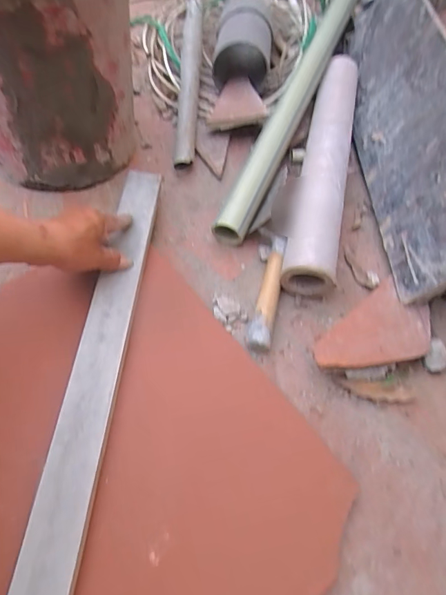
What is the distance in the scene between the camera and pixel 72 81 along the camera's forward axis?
491mm

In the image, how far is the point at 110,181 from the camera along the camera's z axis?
2.159 feet

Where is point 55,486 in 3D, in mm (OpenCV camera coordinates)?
(-160, 181, 379)

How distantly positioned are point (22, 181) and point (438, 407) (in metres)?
0.68

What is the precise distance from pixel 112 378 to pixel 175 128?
1.702ft

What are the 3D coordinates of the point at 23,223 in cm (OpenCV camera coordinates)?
(-19.3, -7.1, 38.4)

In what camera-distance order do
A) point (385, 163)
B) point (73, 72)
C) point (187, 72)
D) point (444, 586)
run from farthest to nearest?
point (187, 72), point (385, 163), point (73, 72), point (444, 586)

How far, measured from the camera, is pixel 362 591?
39.9 centimetres

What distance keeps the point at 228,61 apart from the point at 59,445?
0.73m

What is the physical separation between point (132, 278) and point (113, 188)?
0.23 m

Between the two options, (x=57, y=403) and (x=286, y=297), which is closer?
(x=57, y=403)

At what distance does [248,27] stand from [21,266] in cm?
66.2

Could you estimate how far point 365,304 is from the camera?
0.55m

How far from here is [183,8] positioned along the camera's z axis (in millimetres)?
874

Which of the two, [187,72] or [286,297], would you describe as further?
[187,72]

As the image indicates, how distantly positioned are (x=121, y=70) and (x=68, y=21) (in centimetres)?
12.4

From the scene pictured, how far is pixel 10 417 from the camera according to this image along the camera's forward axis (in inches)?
16.65

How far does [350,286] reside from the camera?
1.945 feet

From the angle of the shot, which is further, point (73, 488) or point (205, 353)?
point (205, 353)

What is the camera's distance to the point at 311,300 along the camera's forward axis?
1.874 ft

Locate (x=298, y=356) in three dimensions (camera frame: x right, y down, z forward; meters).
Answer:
(0.101, 0.079, 0.528)

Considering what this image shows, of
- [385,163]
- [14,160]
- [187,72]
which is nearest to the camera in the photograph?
[14,160]

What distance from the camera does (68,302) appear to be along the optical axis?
1.583ft
